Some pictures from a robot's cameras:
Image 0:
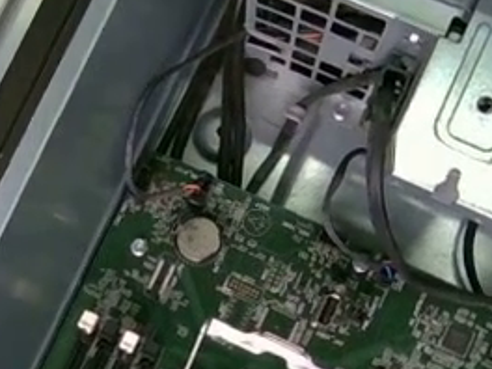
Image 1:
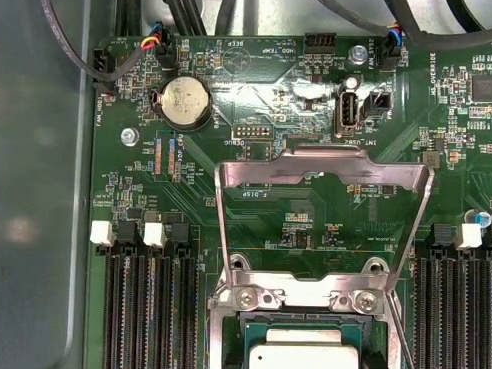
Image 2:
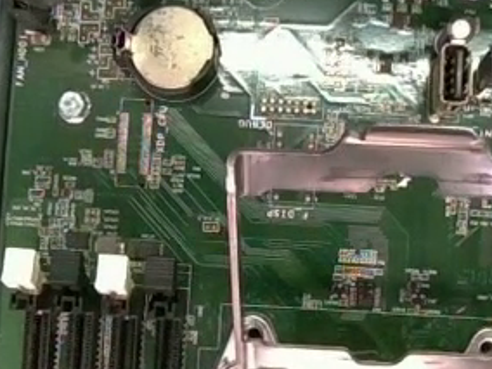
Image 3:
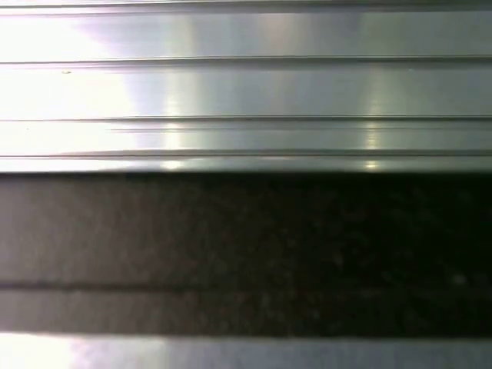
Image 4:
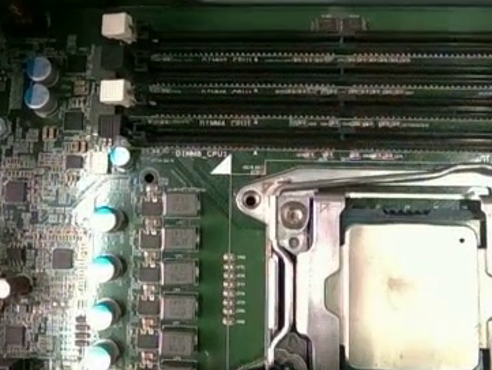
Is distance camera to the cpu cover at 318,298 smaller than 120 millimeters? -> No
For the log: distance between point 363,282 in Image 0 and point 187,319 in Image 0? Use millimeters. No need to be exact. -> roughly 81 millimeters
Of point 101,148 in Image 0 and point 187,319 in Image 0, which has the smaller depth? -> Should be point 101,148 in Image 0.
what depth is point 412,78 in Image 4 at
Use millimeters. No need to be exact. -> Its depth is about 172 millimeters.
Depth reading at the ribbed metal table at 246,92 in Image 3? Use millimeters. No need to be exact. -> Around 200 millimeters.
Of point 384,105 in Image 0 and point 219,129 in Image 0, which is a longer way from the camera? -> Point 219,129 in Image 0 is the farther one.
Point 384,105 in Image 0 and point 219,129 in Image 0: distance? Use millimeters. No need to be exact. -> Around 106 millimeters.
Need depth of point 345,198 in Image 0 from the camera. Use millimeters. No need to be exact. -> The camera is 357 millimeters from point 345,198 in Image 0.
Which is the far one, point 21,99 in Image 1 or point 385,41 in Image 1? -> Point 385,41 in Image 1 is more distant.
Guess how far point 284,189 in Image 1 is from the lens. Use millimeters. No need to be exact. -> Its depth is about 162 millimeters.
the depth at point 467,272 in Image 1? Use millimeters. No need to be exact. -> The depth is 148 millimeters.
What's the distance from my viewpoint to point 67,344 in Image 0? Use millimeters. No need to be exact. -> Roughly 325 millimeters from the viewpoint.
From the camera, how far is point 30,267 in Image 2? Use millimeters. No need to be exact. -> 148 millimeters or so.
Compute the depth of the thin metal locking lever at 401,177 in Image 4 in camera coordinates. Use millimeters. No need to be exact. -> Approximately 168 millimeters.
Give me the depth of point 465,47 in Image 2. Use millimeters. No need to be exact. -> It's 153 millimeters away.
